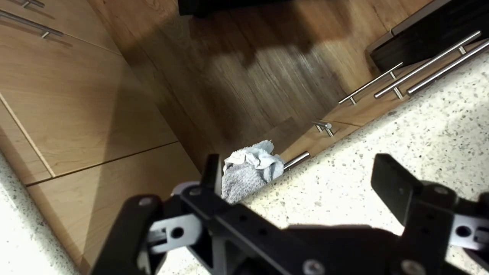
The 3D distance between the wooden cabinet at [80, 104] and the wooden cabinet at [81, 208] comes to 29.2 centimetres.
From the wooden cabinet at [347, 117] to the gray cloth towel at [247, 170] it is 35.5 centimetres.
